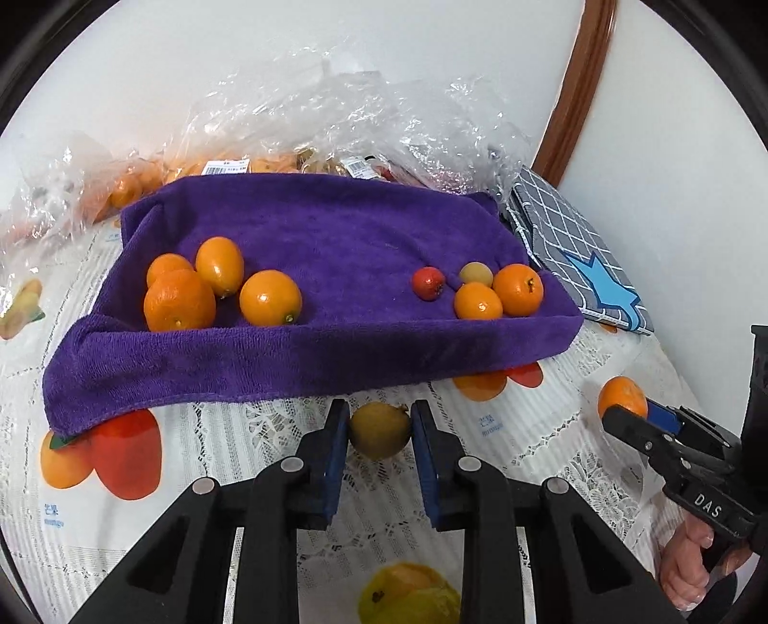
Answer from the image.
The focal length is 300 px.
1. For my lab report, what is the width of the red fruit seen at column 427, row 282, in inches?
0.9in
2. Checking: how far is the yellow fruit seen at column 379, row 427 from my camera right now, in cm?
10.8cm
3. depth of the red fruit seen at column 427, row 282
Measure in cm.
19.8cm
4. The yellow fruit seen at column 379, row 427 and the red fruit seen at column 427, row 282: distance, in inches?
4.7in
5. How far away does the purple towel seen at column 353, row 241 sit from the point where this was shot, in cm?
24.2cm
